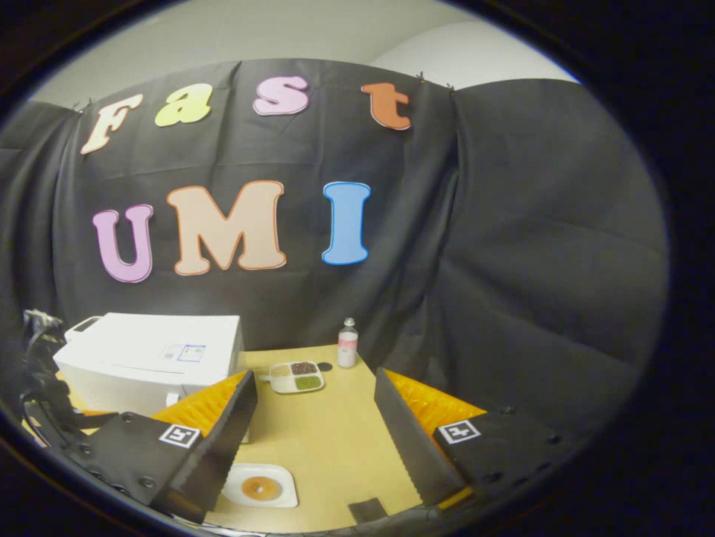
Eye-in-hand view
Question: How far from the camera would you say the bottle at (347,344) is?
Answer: Approximately 68.9 cm

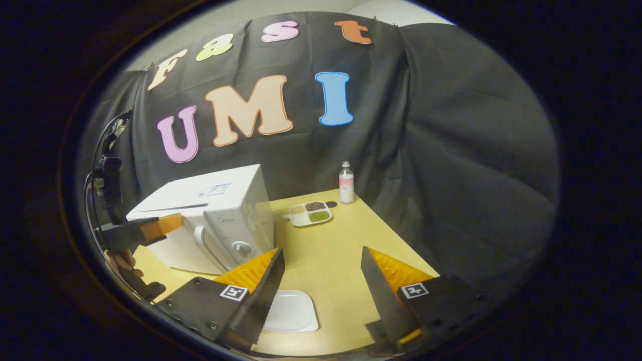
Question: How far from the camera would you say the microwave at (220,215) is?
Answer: Approximately 25.1 cm

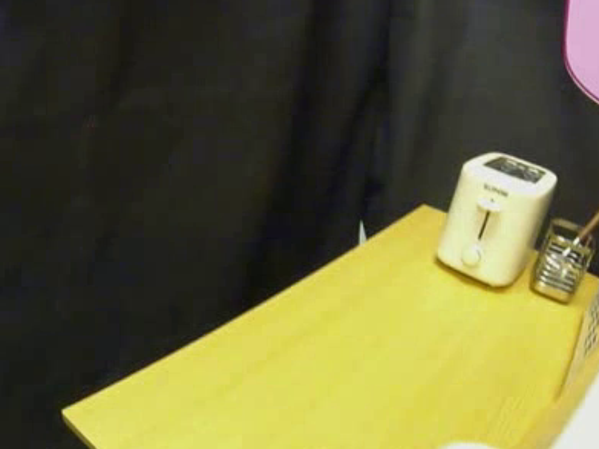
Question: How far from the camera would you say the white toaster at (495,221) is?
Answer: Approximately 64.3 cm

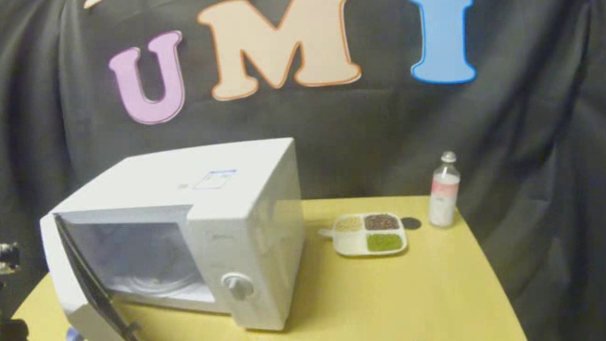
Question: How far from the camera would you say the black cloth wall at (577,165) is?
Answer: Approximately 54.4 cm

